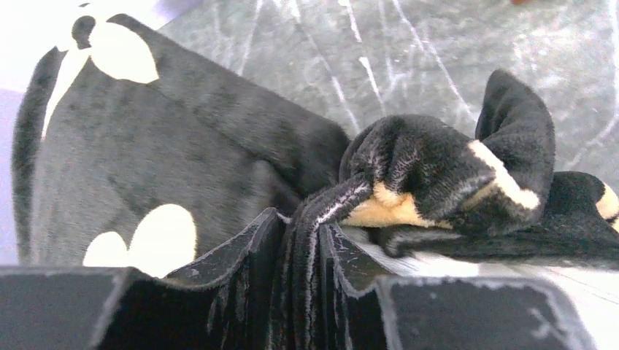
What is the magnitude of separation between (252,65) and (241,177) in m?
0.25

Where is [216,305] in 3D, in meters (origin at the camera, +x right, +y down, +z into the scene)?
(-0.016, 0.023, 0.056)

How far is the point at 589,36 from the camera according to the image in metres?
0.28

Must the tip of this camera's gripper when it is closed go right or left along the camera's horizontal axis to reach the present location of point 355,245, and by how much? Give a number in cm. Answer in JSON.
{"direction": "right", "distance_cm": 2.0}

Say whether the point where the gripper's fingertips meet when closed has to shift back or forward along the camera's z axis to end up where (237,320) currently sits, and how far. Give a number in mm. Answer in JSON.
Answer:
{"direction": "back", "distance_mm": 76}

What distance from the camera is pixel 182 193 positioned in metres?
0.20

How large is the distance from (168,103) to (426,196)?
185 millimetres

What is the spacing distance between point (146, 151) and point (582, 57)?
1.253ft

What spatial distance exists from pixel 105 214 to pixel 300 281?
0.16 metres

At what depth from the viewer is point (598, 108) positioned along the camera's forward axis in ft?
0.94

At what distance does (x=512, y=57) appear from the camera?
0.31 meters

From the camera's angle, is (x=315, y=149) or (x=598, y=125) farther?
(x=598, y=125)

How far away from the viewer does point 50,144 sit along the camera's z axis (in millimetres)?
241

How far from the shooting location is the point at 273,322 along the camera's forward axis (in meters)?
0.12

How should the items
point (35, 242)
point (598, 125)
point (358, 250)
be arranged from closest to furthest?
point (358, 250), point (35, 242), point (598, 125)

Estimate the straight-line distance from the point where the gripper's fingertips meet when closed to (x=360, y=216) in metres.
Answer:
0.03

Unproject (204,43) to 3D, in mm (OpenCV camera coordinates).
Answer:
(-141, -180, 422)

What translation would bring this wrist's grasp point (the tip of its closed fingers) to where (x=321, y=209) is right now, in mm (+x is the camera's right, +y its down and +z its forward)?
(11, -4, -20)

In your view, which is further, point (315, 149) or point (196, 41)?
point (196, 41)

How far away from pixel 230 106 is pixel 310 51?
196mm

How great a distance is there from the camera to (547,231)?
12.7 centimetres

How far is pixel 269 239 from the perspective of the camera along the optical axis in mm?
121

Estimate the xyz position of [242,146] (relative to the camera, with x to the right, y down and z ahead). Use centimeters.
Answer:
(-4.3, -2.0, 20.5)

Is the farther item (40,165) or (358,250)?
(40,165)

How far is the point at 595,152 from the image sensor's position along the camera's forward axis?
11.40 inches

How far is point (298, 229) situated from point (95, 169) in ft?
0.57

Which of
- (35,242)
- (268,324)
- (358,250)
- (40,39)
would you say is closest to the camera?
(358,250)
